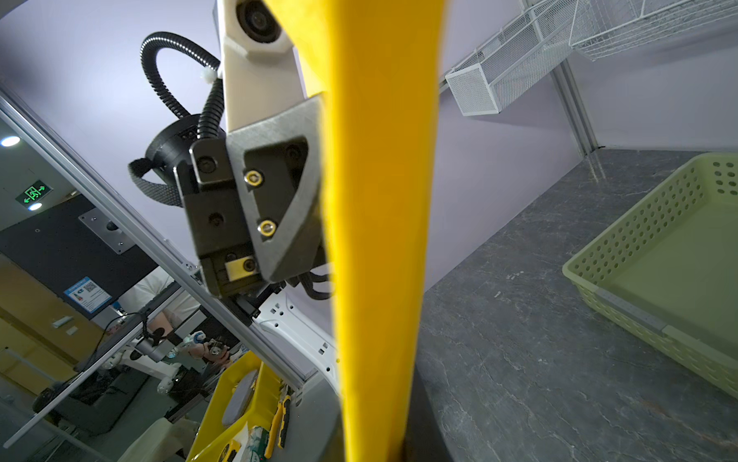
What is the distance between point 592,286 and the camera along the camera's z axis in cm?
37.5

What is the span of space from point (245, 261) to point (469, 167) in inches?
26.48

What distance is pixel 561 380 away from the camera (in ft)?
1.307

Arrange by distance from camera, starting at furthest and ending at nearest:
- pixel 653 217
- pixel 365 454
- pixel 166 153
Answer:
pixel 653 217 → pixel 166 153 → pixel 365 454

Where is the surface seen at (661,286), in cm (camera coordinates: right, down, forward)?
(43.1, 7.7, 39.2)

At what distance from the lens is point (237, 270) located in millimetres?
136

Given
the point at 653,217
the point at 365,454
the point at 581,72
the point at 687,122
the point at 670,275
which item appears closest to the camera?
the point at 365,454

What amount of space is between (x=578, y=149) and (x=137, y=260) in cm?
120.5

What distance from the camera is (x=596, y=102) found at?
2.180ft

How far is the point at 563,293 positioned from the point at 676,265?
0.155 m

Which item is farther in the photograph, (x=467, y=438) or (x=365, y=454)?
(x=467, y=438)

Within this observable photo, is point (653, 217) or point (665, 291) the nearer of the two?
point (665, 291)

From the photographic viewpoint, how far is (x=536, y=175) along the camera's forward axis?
2.426 feet

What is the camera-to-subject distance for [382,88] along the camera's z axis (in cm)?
4.4

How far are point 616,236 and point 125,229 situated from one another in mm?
922

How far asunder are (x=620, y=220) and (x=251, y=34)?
54.0cm

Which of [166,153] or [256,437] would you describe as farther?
[256,437]

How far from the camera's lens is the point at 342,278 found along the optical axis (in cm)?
5.3

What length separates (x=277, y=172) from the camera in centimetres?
12.3

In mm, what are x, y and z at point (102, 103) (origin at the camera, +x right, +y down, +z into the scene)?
(-530, -239, 568)

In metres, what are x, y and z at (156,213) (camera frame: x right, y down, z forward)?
(-0.470, -0.039, 0.639)

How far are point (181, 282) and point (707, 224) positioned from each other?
0.993 metres

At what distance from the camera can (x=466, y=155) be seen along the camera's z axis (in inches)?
27.35
